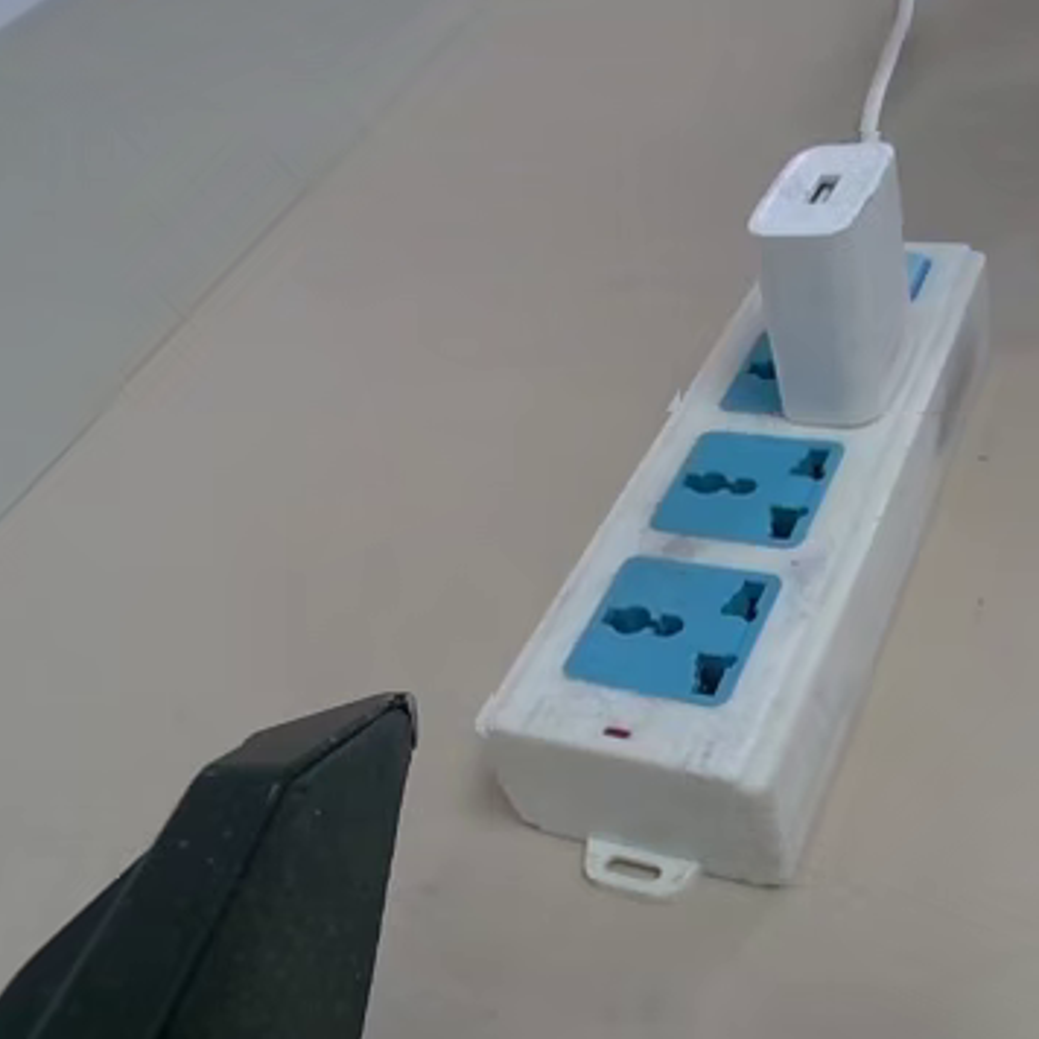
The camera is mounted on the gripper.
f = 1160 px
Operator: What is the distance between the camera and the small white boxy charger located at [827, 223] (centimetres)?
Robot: 21.4 centimetres.
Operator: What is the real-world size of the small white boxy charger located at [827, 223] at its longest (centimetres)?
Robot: 5.5 centimetres.
